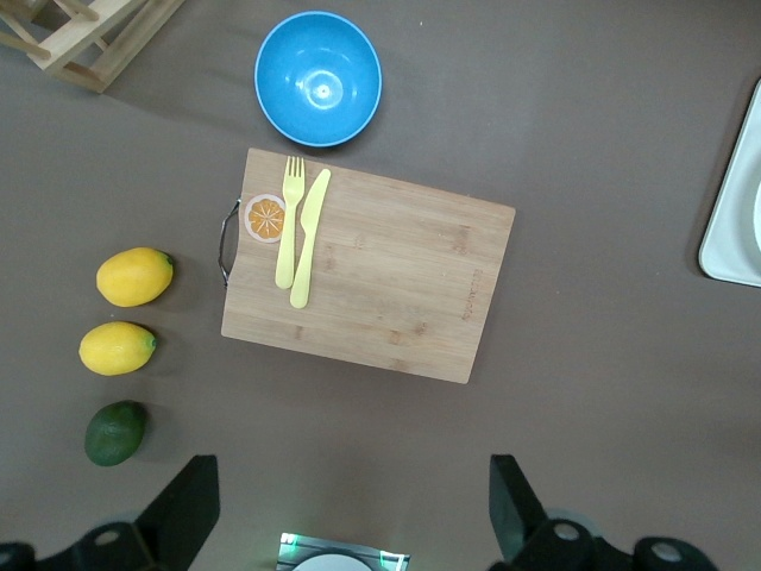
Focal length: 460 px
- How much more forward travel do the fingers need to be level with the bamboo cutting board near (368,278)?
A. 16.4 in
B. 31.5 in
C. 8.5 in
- A
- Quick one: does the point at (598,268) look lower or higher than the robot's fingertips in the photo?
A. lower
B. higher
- B
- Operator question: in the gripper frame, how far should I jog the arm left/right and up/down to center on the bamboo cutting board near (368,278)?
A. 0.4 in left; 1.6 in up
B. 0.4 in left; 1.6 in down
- A
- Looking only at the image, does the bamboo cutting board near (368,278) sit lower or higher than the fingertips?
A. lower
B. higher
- B
